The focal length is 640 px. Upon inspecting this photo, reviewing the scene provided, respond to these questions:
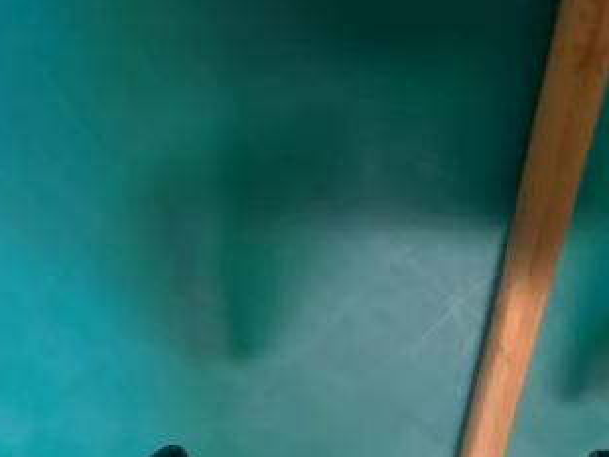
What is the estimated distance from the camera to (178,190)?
0.098 meters

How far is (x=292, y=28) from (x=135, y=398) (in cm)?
7.3

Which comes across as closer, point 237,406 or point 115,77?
point 115,77

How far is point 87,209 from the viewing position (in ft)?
0.338

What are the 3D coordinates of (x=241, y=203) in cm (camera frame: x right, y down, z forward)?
(-0.9, -0.4, 9.7)

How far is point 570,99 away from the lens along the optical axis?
78mm

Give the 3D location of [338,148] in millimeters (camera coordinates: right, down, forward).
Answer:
(5, -11, 90)

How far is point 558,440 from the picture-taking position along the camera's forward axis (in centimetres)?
10.5

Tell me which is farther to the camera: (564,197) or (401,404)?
(401,404)

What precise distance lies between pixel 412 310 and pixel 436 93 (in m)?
0.034

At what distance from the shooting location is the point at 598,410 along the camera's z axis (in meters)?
0.101

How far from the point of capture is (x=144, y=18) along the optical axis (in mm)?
87

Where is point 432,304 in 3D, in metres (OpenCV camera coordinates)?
(0.020, 0.012, 0.098)

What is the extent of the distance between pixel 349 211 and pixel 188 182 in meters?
0.024

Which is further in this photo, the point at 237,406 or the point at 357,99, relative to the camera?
the point at 237,406

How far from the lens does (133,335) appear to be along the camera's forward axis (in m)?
0.113

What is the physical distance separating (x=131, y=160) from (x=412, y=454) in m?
0.069

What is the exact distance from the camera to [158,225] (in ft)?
0.333

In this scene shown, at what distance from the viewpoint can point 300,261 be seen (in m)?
0.099

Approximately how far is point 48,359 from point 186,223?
4.1 cm
